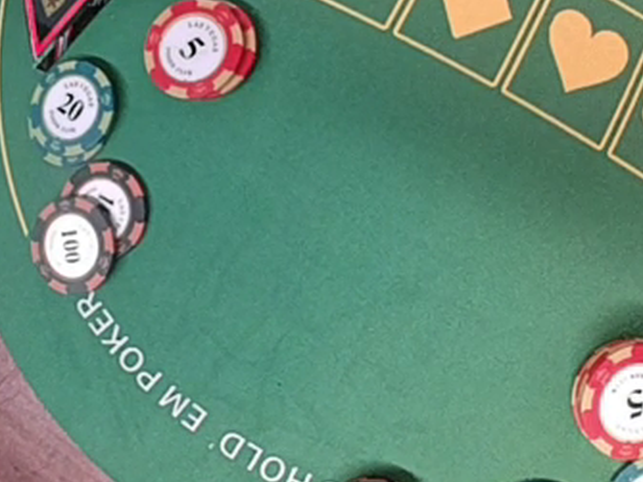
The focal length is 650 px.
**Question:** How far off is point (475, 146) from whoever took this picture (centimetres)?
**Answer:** 22.9

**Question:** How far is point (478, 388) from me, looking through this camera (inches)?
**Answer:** 9.0

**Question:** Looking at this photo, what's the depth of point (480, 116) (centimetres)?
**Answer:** 22.8

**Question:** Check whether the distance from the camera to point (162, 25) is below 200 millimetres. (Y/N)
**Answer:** N

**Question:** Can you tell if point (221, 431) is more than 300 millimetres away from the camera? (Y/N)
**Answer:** N

